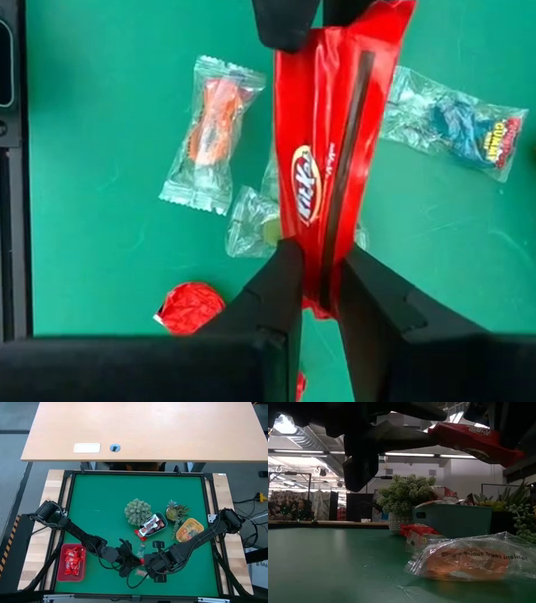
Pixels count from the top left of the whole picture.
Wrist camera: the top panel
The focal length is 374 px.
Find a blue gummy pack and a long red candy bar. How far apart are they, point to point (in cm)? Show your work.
Blue gummy pack: at (455, 125), depth ≈ 19.1 cm
Long red candy bar: at (331, 142), depth ≈ 8.7 cm
Difference in the image plane ≈ 8.2 cm
Depth difference = 19.1 − 8.7 = 10.4 cm
Distance = √(difference in the image plane² + depth difference²) = √(8.2² + 10.4²) = 13.2 cm
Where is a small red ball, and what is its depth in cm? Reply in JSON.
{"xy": [191, 306], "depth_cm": 18.8}
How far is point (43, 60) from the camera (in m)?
0.199
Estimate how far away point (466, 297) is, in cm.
20.4
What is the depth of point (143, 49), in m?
0.197
